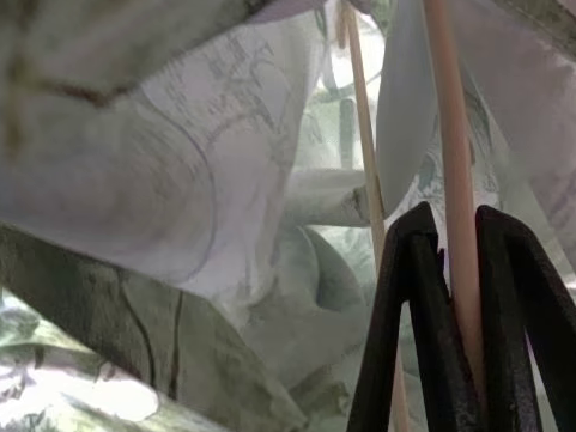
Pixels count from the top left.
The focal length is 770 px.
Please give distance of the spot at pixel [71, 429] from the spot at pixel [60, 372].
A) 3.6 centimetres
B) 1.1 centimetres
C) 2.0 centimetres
A
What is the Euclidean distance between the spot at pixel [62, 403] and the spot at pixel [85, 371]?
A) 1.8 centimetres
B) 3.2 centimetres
A
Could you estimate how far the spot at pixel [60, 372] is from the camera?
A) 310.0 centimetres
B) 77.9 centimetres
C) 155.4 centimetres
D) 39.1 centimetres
D
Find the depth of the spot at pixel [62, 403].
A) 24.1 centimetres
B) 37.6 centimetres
B
